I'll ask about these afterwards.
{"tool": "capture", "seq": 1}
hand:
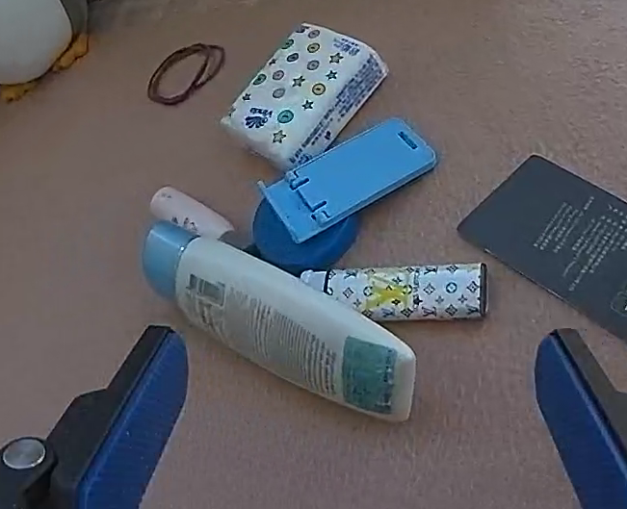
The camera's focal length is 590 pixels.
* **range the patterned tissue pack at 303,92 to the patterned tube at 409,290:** 11.4 cm.
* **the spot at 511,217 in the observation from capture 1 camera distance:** 24.1 cm.
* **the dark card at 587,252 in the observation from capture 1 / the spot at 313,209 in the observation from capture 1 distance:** 11.9 cm.
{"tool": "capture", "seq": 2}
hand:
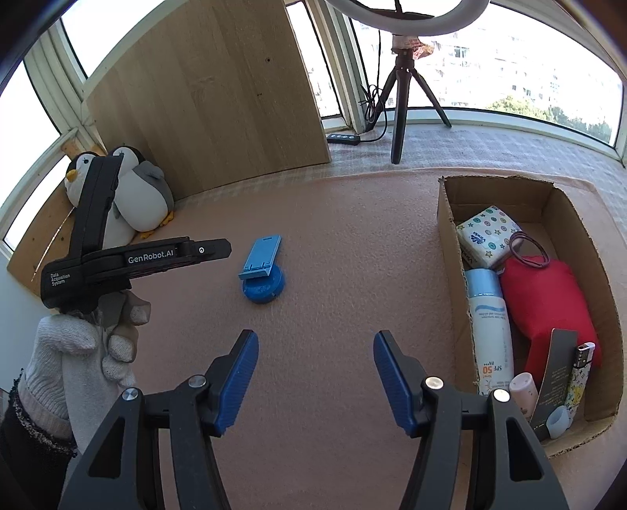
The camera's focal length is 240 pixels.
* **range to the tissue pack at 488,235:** 18.9 cm.
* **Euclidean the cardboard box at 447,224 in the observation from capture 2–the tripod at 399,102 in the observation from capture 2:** 23.6 cm.
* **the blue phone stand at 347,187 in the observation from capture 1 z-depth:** 26.5 cm.
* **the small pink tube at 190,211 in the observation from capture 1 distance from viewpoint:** 29.9 cm.
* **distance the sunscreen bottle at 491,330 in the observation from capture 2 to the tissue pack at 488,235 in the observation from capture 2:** 9.6 cm.
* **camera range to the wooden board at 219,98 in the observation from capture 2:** 31.9 cm.
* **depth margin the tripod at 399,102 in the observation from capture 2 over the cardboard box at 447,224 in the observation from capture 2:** 9.3 cm.
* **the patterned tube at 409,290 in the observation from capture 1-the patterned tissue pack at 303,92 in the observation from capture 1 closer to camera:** The patterned tube.
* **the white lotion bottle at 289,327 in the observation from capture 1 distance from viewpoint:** 22.7 cm.
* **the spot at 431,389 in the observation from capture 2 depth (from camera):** 6.9 cm.
